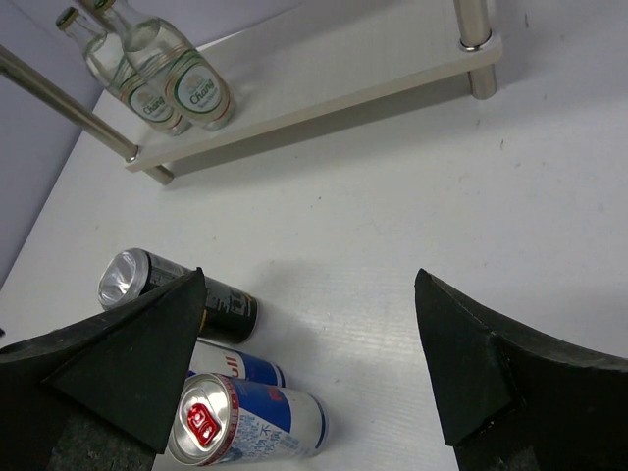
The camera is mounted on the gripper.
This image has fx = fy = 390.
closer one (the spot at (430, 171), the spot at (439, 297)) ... the spot at (439, 297)
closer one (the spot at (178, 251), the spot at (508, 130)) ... the spot at (508, 130)
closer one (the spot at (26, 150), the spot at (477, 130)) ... the spot at (477, 130)
